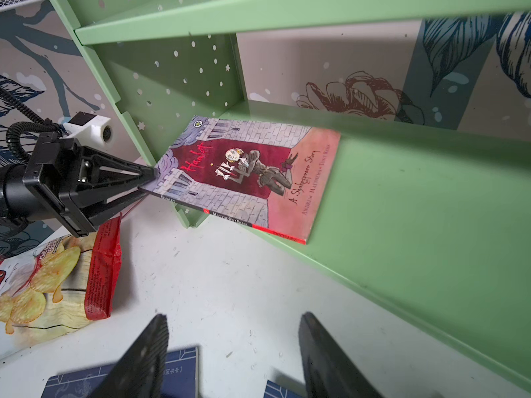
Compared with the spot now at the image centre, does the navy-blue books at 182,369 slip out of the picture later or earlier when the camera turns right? earlier
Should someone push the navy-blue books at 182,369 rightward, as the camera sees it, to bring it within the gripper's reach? yes
